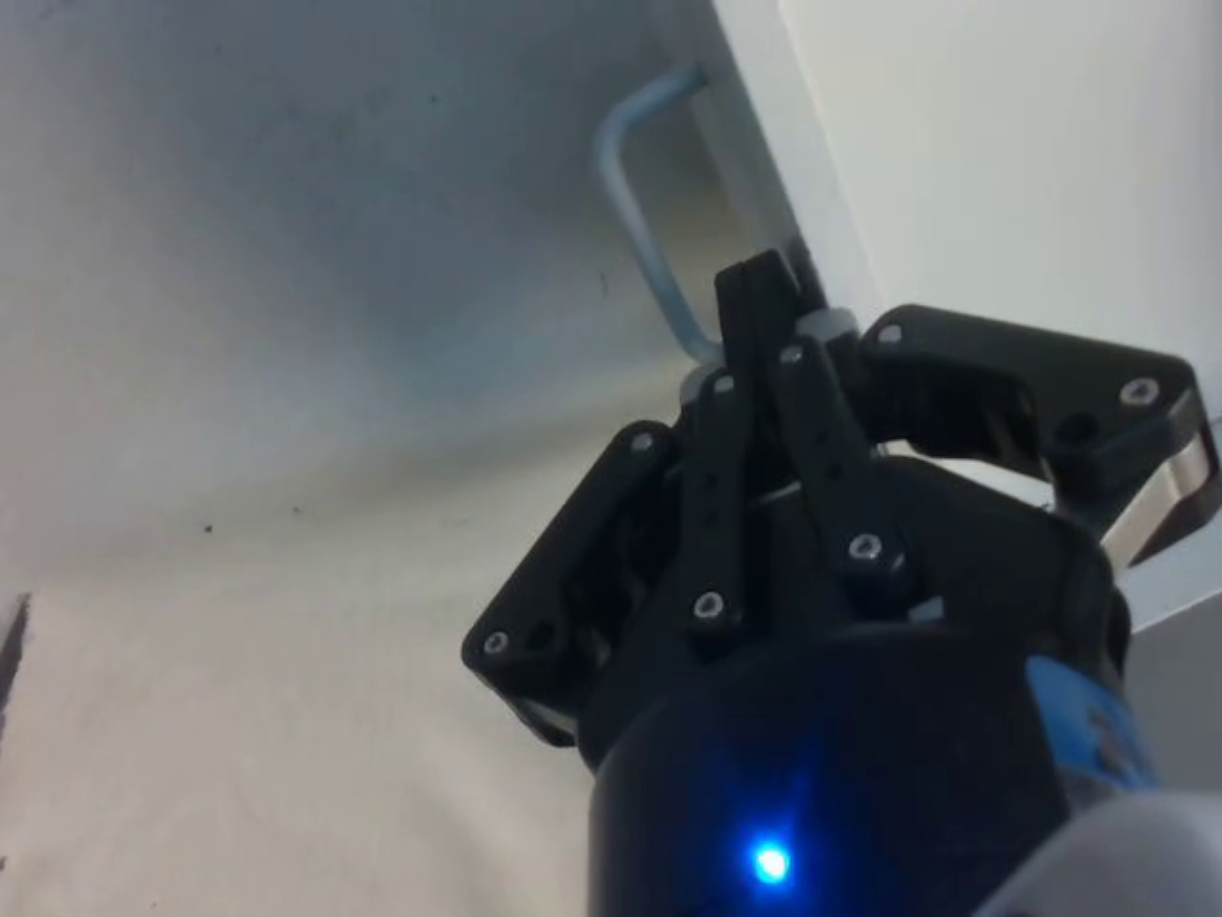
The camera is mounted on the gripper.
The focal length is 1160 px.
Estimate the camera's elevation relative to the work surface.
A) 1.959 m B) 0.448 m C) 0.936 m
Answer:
B
